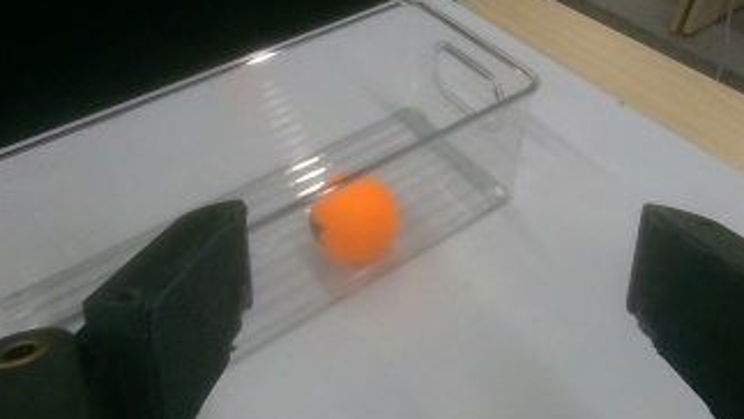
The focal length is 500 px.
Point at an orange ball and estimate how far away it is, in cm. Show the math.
Location: (355, 215)
Edge pixels: (318, 246), (393, 201)
Size in pixels = √((393 - 318)² + (246 - 201)²) = 87 px
Actual size ≈ 4.0 cm
Distance from the camera = focal length · actual size / size in pixels = 500 · 4.0 / 87 = 23.0 cm
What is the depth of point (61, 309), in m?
0.233
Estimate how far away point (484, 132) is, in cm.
21.2
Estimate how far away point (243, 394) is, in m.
0.205
